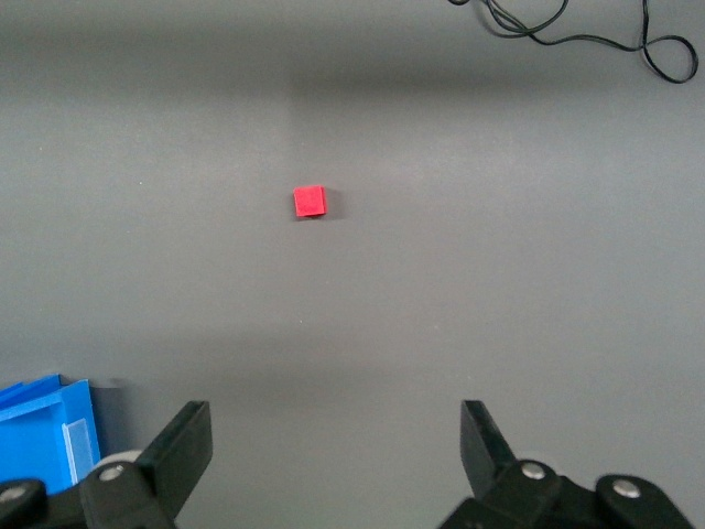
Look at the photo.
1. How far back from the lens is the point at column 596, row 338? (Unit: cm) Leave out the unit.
58.7
